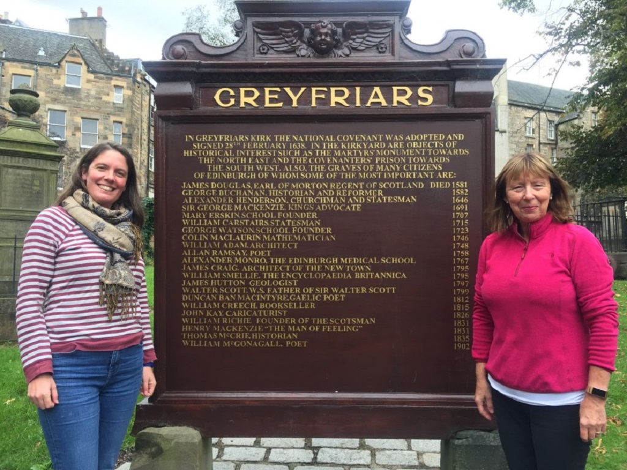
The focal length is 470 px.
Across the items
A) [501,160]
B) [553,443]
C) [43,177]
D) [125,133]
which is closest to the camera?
[553,443]

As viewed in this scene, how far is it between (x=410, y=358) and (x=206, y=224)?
1.83 metres

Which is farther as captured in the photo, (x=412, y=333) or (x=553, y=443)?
(x=412, y=333)

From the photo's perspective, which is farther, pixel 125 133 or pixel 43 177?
pixel 125 133

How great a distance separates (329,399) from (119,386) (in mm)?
1476

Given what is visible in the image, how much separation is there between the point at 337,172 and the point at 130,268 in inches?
63.4

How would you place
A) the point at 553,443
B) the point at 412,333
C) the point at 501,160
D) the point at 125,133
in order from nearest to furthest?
the point at 553,443 < the point at 412,333 < the point at 501,160 < the point at 125,133

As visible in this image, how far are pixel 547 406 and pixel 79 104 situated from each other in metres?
36.3

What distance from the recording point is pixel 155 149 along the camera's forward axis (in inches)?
139

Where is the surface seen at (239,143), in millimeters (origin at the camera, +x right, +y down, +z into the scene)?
(-560, -695, 3574)

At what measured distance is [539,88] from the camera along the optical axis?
181 feet

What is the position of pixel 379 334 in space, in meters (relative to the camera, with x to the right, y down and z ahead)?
(0.49, 0.74, 3.50)

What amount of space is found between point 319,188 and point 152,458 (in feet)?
7.59

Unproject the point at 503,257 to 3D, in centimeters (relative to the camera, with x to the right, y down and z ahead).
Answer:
(104, 13, 258)

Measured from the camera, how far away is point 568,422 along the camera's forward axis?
232 cm

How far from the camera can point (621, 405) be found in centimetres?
551

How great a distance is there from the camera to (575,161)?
18.3 meters

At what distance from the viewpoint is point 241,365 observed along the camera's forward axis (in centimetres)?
353

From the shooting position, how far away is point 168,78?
354cm

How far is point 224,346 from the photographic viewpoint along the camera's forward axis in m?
3.53

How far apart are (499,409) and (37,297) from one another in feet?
8.39

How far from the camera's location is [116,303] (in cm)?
262

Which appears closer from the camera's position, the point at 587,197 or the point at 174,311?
the point at 174,311
